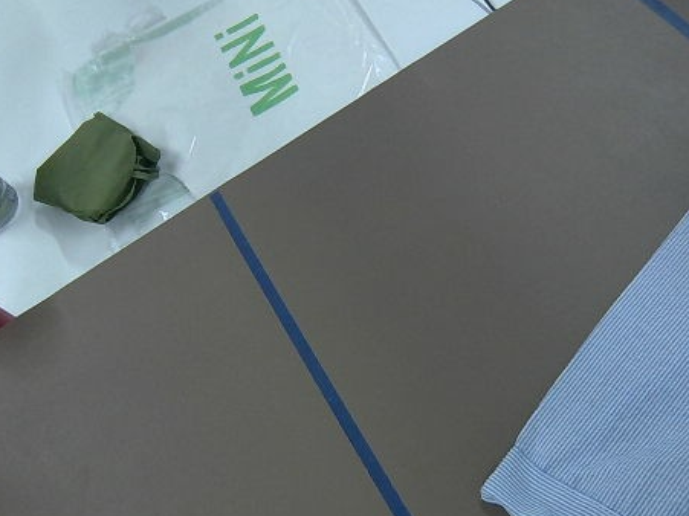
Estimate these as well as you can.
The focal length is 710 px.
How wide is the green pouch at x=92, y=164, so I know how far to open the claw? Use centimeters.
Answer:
11.1
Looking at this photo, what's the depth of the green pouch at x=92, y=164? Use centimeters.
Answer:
75.5
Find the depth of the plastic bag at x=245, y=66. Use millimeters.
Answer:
820
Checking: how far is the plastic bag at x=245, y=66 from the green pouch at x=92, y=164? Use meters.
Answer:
0.208
